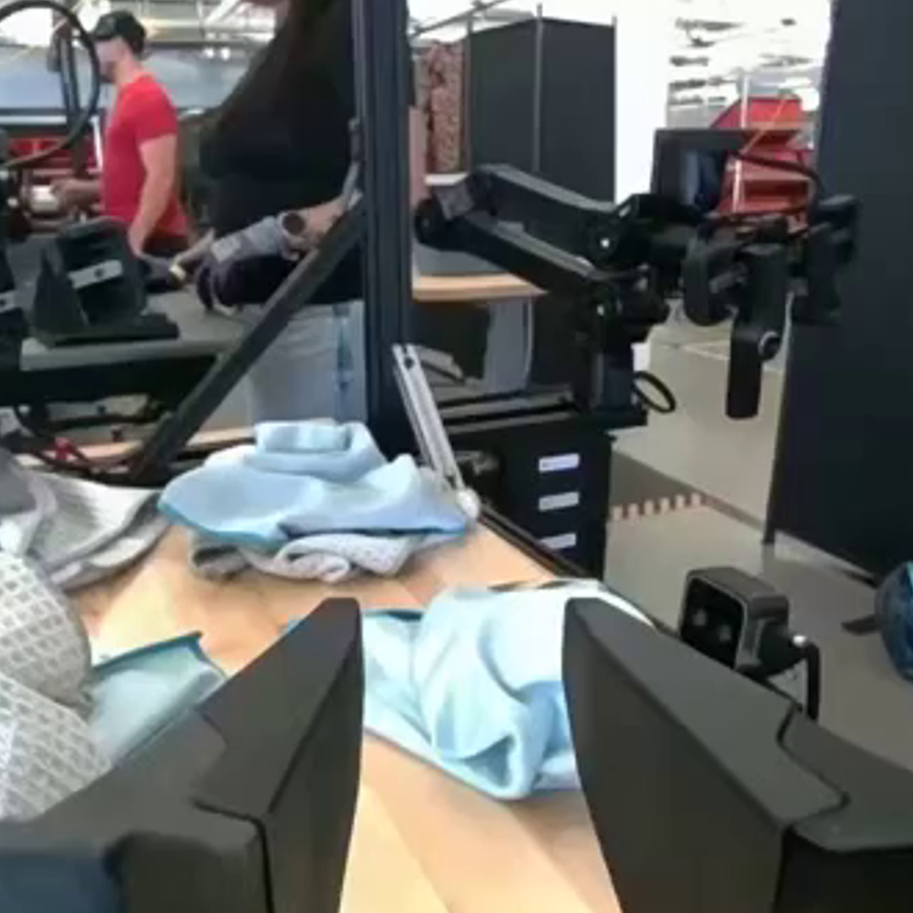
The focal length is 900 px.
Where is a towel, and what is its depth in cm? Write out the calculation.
Position in the image: (305, 510)
Edge pixels: (161, 503), (477, 503)
Size in pixels = 477 − 161 = 316 px
True size ≈ 22.9 cm
Depth = focal length × true size / size in pixels = 900 × 22.9 / 316 = 65.2 cm
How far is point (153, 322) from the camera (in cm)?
107.5
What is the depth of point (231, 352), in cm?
75.1
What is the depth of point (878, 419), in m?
2.360
